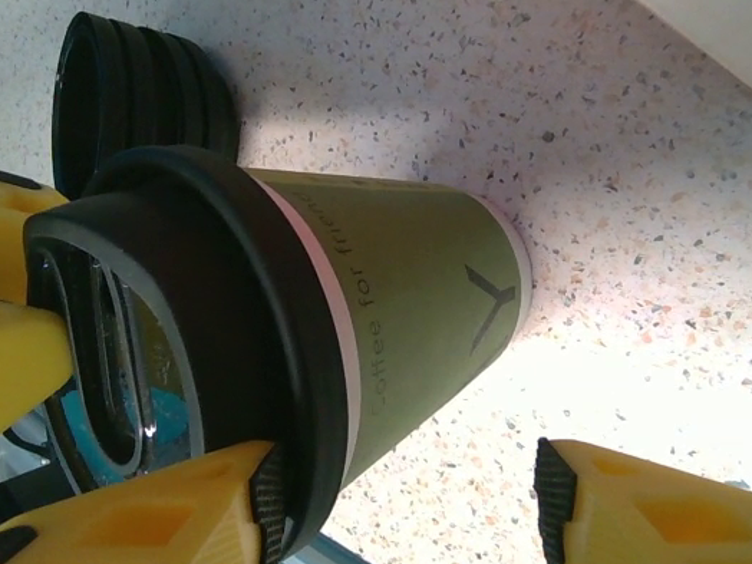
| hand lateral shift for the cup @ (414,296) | Right by 0.1 centimeters |
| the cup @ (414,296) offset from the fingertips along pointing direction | 3.0 centimeters |
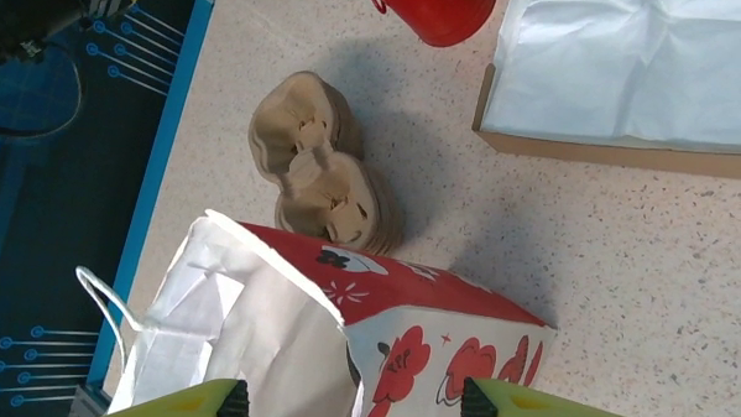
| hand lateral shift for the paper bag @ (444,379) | Right by 4.9 centimeters |
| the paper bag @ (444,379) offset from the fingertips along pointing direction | 12.3 centimeters |
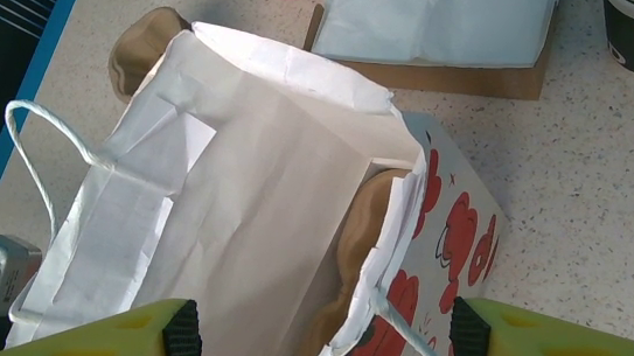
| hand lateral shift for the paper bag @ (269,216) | Left by 3.3 centimeters |
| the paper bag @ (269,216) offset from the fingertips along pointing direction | 17.8 centimeters |
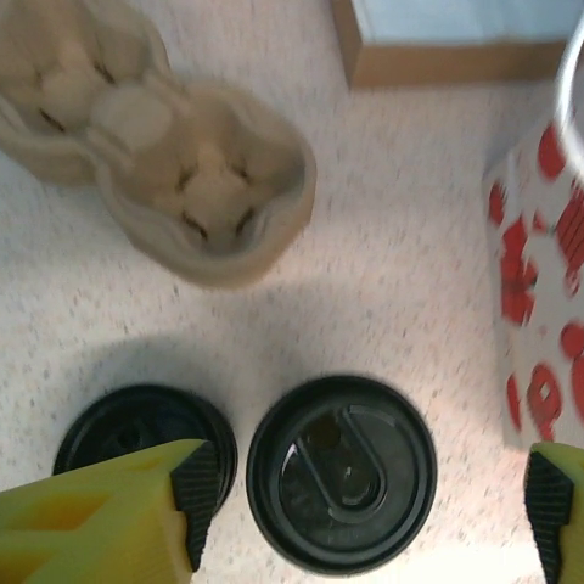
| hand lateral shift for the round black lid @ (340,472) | Left by 1.2 centimeters |
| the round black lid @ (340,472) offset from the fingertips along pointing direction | 8.1 centimeters |
